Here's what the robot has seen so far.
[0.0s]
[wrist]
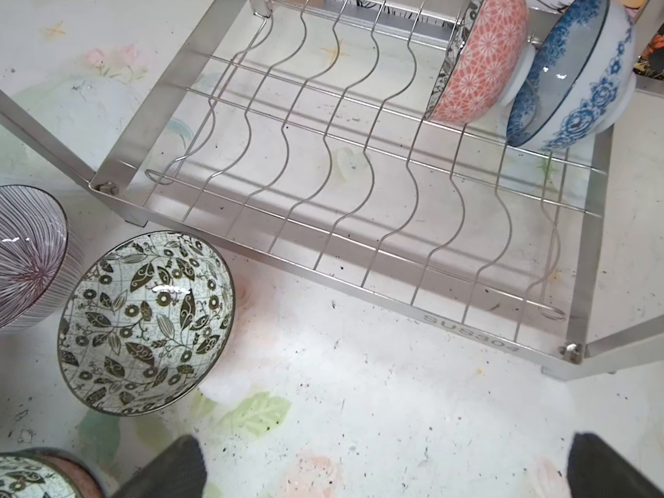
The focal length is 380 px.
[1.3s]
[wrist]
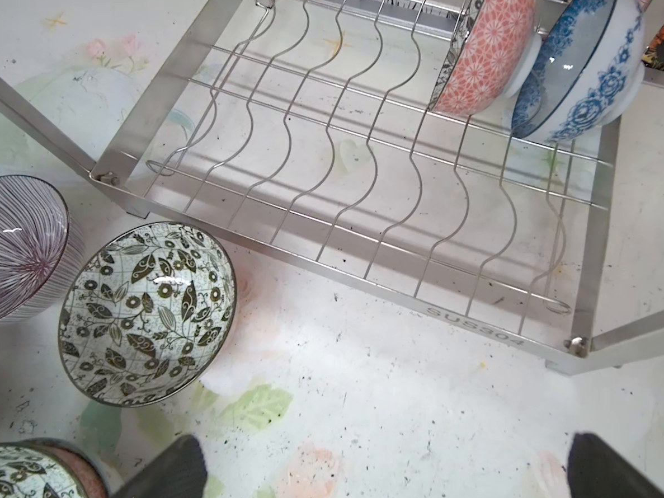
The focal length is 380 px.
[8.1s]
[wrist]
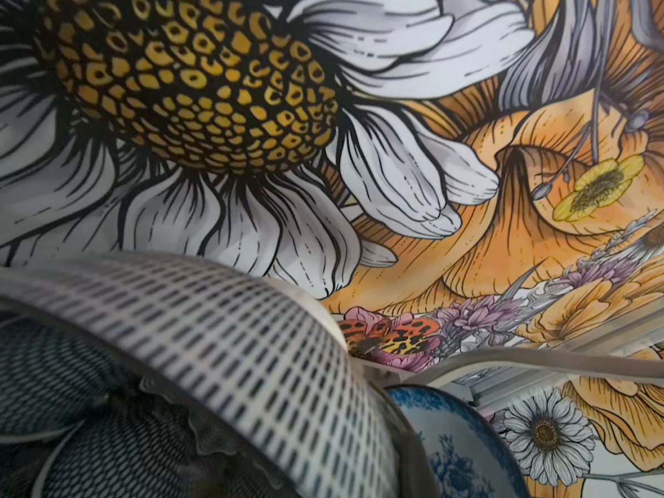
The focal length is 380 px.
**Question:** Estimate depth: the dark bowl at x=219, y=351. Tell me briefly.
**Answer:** Depth: 60 millimeters.

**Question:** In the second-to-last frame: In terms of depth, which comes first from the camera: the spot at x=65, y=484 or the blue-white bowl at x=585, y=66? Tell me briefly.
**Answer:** The blue-white bowl at x=585, y=66 is the nearer one.

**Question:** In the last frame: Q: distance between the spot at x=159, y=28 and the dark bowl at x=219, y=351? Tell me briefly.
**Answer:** Somewhere around 121 millimeters.

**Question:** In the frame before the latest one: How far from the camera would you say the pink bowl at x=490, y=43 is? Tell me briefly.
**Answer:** Roughly 237 millimeters.

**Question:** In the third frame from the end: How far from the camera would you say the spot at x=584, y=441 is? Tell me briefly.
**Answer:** Roughly 78 millimeters from the viewpoint.

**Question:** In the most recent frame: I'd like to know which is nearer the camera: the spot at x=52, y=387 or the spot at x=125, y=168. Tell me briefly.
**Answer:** the spot at x=52, y=387

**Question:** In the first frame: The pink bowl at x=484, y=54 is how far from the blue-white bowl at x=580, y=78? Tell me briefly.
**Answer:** Best guess: 64 millimeters.

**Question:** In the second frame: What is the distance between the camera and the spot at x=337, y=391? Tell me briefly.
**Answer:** The depth is 290 millimeters.

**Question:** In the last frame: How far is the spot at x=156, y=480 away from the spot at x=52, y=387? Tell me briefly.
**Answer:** I get 41 millimeters.

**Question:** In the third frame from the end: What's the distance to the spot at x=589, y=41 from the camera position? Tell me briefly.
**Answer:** Maybe 276 millimeters.

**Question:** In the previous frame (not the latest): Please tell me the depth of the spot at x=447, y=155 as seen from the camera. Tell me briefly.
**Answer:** It's 343 millimeters away.

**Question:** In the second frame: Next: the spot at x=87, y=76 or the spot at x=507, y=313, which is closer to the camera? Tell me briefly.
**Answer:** It looks like the spot at x=507, y=313 is nearer.

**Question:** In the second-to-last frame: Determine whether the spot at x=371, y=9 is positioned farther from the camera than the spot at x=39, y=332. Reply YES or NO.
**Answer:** YES.

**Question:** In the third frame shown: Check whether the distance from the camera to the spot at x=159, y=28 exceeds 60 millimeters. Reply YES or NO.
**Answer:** YES.

